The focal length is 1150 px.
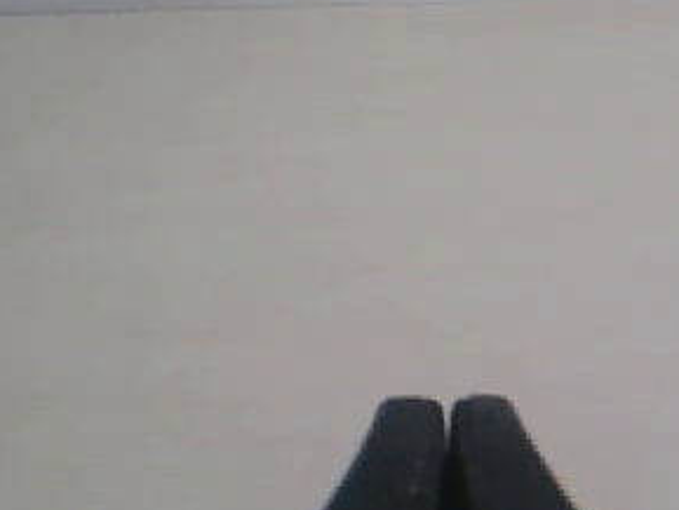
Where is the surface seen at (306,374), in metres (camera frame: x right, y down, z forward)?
(-0.012, 0.043, 0.430)

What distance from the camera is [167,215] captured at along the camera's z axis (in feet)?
1.727

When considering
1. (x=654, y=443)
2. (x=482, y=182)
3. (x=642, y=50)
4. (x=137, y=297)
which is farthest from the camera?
(x=642, y=50)

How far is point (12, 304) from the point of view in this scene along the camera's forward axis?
481 millimetres

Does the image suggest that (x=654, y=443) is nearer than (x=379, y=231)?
Yes

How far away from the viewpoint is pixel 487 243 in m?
0.486

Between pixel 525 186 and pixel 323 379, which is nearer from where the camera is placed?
pixel 323 379

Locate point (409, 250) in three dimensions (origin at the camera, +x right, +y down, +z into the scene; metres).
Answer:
(0.030, -0.002, 0.487)

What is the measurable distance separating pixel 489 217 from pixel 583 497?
163 millimetres

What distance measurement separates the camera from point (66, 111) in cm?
61.4

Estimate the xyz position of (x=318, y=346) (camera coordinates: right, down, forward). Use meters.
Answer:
(-0.008, 0.034, 0.442)

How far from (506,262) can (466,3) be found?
0.268 meters

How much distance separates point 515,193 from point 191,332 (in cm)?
15.8

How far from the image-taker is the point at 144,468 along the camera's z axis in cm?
40.0

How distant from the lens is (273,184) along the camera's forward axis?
0.539 m

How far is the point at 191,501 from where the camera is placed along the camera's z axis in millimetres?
385

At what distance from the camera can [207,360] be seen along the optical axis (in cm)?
44.1

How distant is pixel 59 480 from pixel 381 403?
10.8 cm

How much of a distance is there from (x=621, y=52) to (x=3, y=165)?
326mm

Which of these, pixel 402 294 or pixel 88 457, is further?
pixel 402 294

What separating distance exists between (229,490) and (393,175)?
19.7 centimetres

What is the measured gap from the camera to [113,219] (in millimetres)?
527

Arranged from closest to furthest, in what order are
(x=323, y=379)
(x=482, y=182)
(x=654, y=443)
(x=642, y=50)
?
(x=654, y=443), (x=323, y=379), (x=482, y=182), (x=642, y=50)
